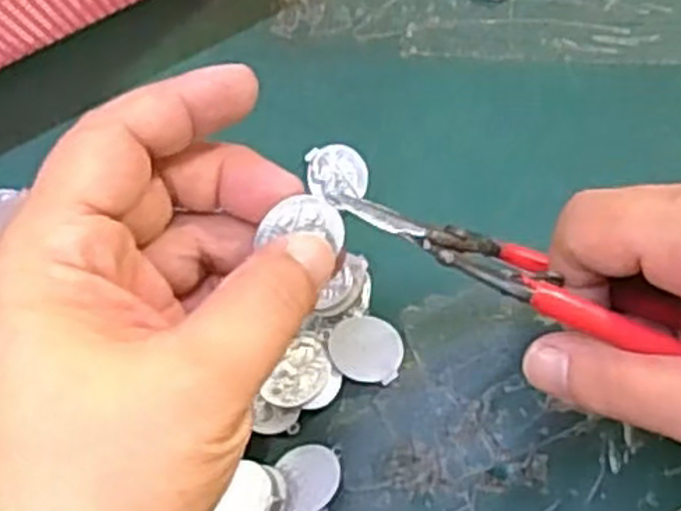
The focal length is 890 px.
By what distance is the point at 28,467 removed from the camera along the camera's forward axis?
0.19 metres

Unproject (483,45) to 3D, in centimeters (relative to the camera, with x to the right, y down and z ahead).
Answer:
(5.5, -8.0, 33.6)

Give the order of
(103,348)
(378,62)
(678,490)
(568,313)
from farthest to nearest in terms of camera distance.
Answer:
(378,62), (678,490), (568,313), (103,348)

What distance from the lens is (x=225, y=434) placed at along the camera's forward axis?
199 mm

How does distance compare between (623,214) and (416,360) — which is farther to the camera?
(416,360)

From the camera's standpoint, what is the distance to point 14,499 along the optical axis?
0.619 ft

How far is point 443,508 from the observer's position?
0.953 ft

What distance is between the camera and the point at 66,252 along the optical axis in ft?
0.66

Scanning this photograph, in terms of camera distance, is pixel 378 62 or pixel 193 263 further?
pixel 378 62

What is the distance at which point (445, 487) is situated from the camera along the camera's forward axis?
0.29 m

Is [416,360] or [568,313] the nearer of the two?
[568,313]

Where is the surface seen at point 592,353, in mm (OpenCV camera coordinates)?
(66, 26, 229)

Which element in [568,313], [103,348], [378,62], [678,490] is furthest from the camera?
[378,62]

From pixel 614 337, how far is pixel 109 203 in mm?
126

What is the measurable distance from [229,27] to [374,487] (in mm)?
183

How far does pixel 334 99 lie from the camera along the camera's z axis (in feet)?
1.10

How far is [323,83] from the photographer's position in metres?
0.34

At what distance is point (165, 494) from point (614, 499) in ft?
0.53

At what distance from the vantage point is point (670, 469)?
28.4cm

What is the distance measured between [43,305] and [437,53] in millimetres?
194

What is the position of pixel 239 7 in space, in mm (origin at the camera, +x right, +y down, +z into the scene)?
(-39, -97, 355)

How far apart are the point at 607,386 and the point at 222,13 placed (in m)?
0.22

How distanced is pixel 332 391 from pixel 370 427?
0.02m
